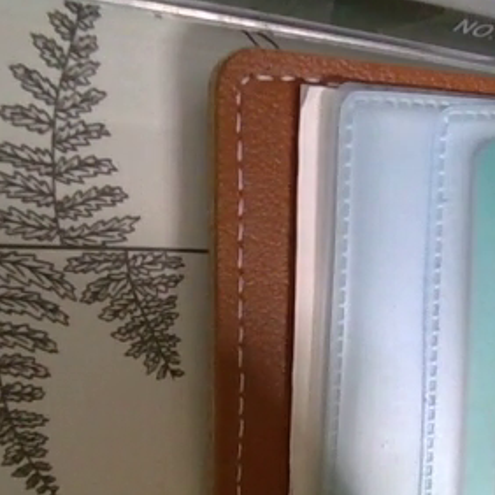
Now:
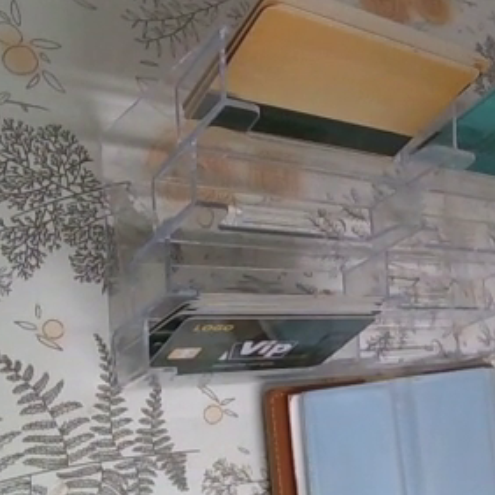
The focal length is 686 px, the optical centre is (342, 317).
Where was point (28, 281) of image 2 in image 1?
out of view
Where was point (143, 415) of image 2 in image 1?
[19, 94]
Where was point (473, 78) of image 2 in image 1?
out of view
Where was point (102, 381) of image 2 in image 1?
out of view
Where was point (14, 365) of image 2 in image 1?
out of view
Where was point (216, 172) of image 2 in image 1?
out of view
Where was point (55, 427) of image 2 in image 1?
out of view
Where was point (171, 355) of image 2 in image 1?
out of view
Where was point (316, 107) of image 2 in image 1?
out of view
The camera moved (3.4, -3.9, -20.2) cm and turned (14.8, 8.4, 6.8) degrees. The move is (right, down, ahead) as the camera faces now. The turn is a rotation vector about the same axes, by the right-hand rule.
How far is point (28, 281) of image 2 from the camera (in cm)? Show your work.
In image 1: out of view, so can't triangulate
Estimated depth ≈ 24.7 cm
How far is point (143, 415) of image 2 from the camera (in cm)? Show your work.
In image 1: (19, 94)
Lens distortion: small
Without the rotation = (19, 94) rotated by (-14.8, -8.4, -6.8) degrees = (-112, 315)
Shift in x = -112 − 143 = -255 px
Pixels from centre = -112 − 342 = -454 px
Depth = (focal length × move right − pixels from centre × move ahead) / shift = (686 × 3.4 − (-454) × (-20.2)) / (-255) = (2332.4 − 9170.8) / (-255) = -6838.4 / (-255) = 26.8 cm
